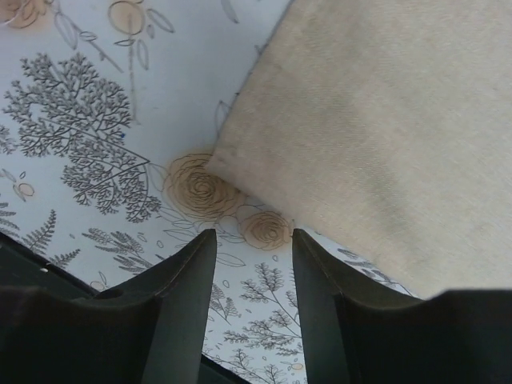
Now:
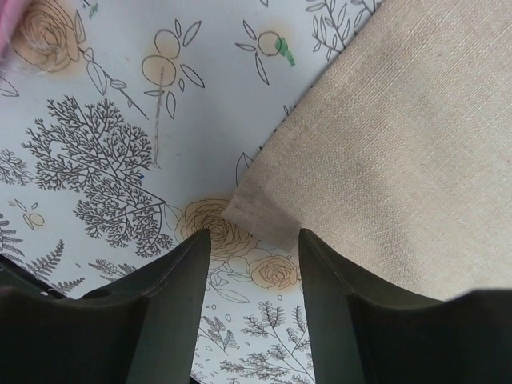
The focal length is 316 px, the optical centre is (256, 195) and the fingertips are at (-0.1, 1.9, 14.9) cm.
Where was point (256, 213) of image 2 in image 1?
[240, 165]
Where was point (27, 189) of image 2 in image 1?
[13, 157]
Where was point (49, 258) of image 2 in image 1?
[43, 231]
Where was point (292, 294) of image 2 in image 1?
[287, 254]
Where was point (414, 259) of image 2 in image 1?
[405, 203]
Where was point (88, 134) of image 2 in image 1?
[65, 93]
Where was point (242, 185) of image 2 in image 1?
[222, 135]
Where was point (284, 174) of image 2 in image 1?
[263, 121]
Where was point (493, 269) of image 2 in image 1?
[492, 212]
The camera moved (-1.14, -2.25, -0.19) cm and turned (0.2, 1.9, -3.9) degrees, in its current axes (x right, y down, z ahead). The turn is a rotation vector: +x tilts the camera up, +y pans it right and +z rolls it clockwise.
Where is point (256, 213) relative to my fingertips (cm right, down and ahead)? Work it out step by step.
Same point in image 1: (240, 165)
Lens distortion: small
Corrected for the turn = (240, 165) rotated by (-0.2, -1.9, 3.9) degrees = (232, 165)
Parallax in y = 165 − 213 = -48 px
Pixels from centre = 165 − 195 = -30 px
Depth = (focal length × move down − pixels from centre × move ahead) / parallax = (316 × (-2.25) − (-30) × (-0.19)) / (-48) = (-711 − 5.7) / (-48) = -716.7 / (-48) = 14.9 cm
Right of the camera = (x − centre x) × depth / focal length = (256 − 256) × 14.9 / 316 = 0.0 cm
Down from the camera = (y − centre y) × depth / focal length = (213 − 195) × 14.9 / 316 = 0.8 cm
Offset = (right, down, depth) − fingertips = (0.0, 0.8, 14.9) − (-0.1, 1.9, 14.9) = (0.1, -1.1, 0.0) cm
Between the fingers? maybe
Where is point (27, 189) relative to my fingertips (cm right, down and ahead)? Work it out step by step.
Same point in image 1: (13, 157)
Lens distortion: small
Corrected for the turn = (13, 157) rotated by (-0.2, -1.9, 3.9) degrees = (-1, 140)
Parallax in y = 140 − 189 = -49 px
Pixels from centre = 140 − 195 = -55 px
Depth = (focal length × move down − pixels from centre × move ahead) / parallax = (316 × (-2.25) − (-55) × (-0.19)) / (-49) = (-711 − 10.45) / (-49) = -721.45 / (-49) = 14.7 cm
Right of the camera = (x − centre x) × depth / focal length = (27 − 256) × 14.7 / 316 = -10.7 cm
Down from the camera = (y − centre y) × depth / focal length = (189 − 195) × 14.7 / 316 = -0.3 cm
Offset = (right, down, depth) − fingertips = (-10.7, -0.3, 14.7) − (-0.1, 1.9, 14.9) = (-10.6, -2.2, -0.2) cm
Between the fingers? no
